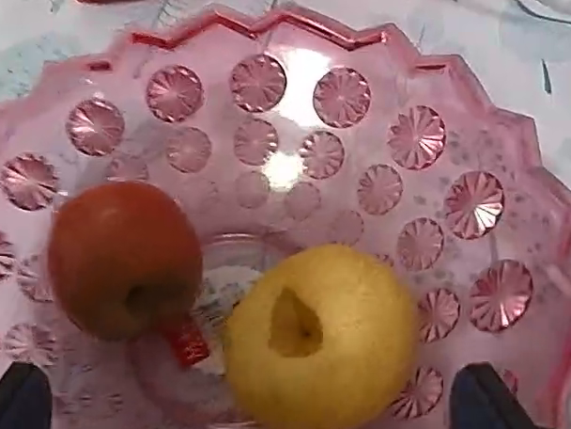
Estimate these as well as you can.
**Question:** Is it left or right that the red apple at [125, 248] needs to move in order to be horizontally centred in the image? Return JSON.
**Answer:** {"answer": "right"}

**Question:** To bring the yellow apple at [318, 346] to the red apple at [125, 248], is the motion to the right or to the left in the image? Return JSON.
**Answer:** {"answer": "left"}

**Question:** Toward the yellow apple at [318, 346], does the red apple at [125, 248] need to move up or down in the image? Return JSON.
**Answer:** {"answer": "down"}

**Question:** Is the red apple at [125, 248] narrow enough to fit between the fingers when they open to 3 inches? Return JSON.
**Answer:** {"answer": true}

